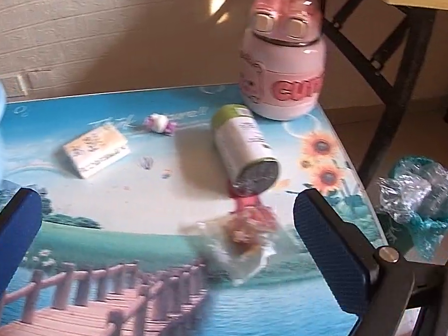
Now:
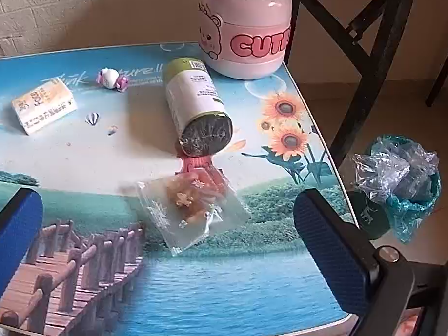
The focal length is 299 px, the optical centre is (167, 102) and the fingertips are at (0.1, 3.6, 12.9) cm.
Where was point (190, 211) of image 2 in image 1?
[247, 246]
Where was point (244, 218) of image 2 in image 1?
[294, 249]
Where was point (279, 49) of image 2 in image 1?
[315, 91]
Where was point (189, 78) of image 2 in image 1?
[238, 126]
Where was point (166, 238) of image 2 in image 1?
[227, 271]
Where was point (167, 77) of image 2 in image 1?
[216, 124]
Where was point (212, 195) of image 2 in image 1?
[264, 231]
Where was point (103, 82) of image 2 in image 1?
[152, 126]
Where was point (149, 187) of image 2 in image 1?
[208, 227]
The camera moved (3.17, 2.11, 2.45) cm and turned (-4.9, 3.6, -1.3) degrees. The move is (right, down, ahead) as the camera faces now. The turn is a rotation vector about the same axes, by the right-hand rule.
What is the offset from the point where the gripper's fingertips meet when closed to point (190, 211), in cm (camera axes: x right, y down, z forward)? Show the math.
Same point in image 1: (247, 246)
Lens distortion: too large to triangulate
Depth ≈ 20.0 cm
Right of the camera ≈ 1.6 cm
Down from the camera ≈ 7.7 cm
From the fingertips = (right, down, depth) − fingertips = (1.6, 7.7, 20.0) − (0.1, 3.6, 12.9) = (1.5, 4.1, 7.1) cm
Would the fingertips close on that exact spot? no
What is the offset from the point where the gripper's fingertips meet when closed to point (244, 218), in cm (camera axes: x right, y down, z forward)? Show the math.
Same point in image 1: (294, 249)
Lens distortion: too large to triangulate
Depth ≈ 18.9 cm
Right of the camera ≈ 5.2 cm
Down from the camera ≈ 8.0 cm
From the fingertips = (right, down, depth) − fingertips = (5.2, 8.0, 18.9) − (0.1, 3.6, 12.9) = (5.1, 4.4, 6.0) cm
Would the fingertips close on that exact spot? no
